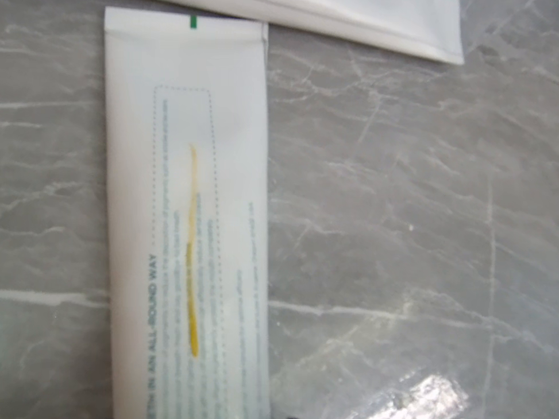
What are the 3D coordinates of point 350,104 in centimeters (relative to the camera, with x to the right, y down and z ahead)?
(2.1, -3.1, 12.9)

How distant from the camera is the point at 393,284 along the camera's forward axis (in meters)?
0.12

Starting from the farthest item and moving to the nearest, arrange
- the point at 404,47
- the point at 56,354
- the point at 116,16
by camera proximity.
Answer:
1. the point at 404,47
2. the point at 116,16
3. the point at 56,354

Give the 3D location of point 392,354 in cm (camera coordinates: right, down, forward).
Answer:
(3.1, 3.9, 11.6)

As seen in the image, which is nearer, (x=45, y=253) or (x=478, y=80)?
(x=45, y=253)

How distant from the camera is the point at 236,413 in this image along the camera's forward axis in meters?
0.09

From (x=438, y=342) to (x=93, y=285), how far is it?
0.10 metres

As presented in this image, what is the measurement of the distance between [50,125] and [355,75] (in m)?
0.09

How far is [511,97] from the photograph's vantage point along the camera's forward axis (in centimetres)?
14.8

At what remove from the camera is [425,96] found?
138mm

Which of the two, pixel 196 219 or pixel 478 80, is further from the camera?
pixel 478 80

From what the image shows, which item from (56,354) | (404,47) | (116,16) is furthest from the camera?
(404,47)

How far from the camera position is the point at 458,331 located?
12.5cm

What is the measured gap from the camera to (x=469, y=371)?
0.404 feet

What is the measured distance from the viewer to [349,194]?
0.401 feet

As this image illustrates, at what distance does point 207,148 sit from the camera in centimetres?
10.5

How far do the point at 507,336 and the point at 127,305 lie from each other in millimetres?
112

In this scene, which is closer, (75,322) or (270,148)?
(75,322)

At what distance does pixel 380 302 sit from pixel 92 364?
8.1cm

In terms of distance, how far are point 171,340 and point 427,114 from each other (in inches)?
4.09

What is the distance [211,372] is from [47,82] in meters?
0.09

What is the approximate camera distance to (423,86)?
13.8 centimetres

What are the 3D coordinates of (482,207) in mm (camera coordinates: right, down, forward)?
(61, 0, 136)
